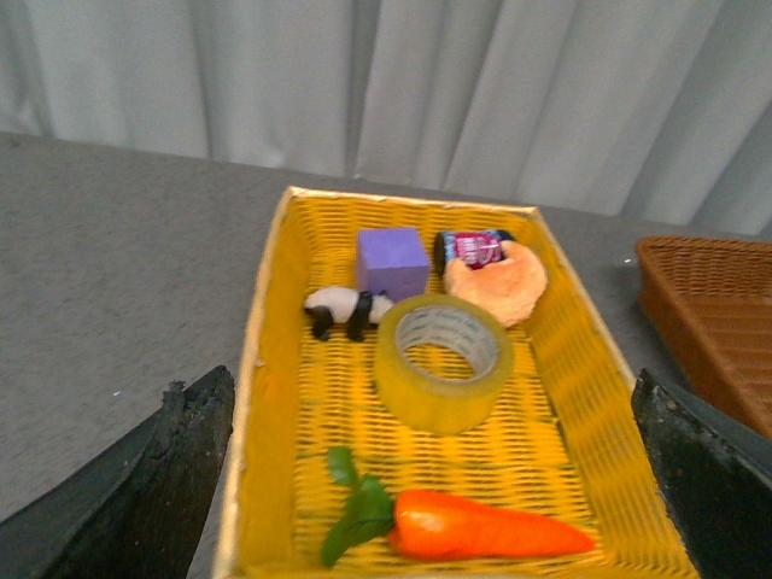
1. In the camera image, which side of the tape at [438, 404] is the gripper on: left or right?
left
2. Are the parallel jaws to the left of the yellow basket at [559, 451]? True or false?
true
